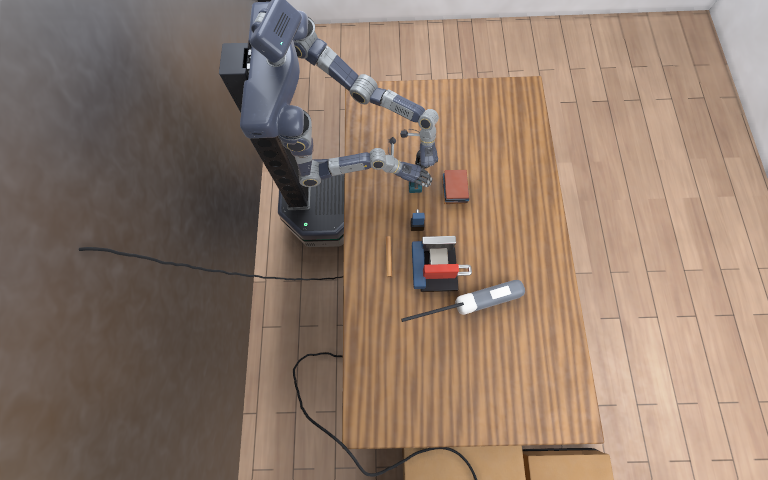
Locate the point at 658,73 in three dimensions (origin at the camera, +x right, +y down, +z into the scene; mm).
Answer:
(1950, -1183, 3054)

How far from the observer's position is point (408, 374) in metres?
1.72

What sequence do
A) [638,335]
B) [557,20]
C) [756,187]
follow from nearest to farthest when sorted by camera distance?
[638,335] < [756,187] < [557,20]

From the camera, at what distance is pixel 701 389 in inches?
93.25

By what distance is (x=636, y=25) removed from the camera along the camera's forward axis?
3198 mm

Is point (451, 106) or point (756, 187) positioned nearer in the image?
point (451, 106)

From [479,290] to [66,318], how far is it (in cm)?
136.9

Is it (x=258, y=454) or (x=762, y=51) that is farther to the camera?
(x=762, y=51)

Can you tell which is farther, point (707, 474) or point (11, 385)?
point (707, 474)

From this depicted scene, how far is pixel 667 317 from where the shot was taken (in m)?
2.50

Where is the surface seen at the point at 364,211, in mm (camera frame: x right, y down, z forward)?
(-89, -130, 1958)

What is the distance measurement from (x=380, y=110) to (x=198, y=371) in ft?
4.65

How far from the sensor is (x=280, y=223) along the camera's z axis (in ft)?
9.01

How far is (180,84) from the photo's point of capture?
4.864ft

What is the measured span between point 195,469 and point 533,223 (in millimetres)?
1648

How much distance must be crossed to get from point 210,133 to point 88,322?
951mm

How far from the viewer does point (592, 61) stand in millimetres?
3101

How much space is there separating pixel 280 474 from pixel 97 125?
1.96 metres

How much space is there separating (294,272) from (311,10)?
195.3cm

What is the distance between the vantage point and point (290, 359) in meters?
2.47

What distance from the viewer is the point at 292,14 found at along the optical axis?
1.34 m

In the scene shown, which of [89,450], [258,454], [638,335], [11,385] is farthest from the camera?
[638,335]

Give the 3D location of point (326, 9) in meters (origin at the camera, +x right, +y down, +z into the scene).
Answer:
(-0.421, -1.689, 3.149)
